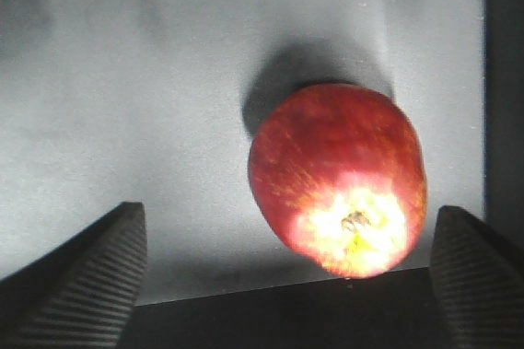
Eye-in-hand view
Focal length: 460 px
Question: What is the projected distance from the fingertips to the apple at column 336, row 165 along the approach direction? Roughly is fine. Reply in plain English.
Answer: The approach-axis offset between the TCP and the apple at column 336, row 165 is 0.04m.

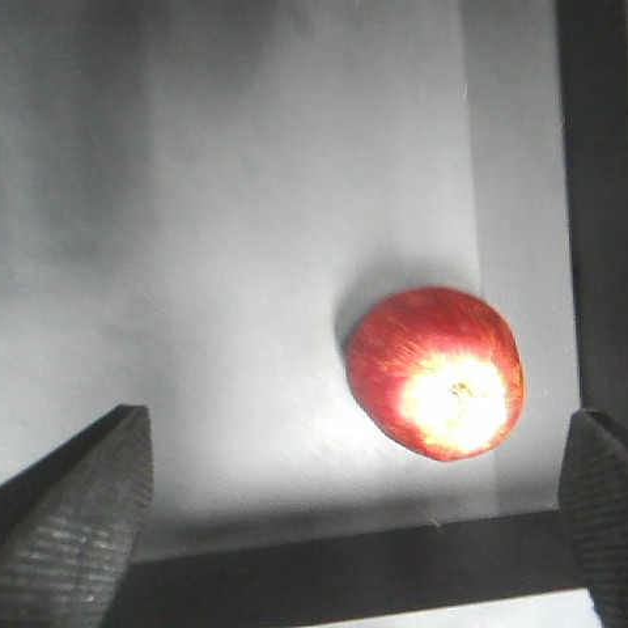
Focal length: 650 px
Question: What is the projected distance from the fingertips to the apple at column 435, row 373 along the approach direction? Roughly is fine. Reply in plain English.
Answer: The approach-axis offset between the TCP and the apple at column 435, row 373 is 0.11m.

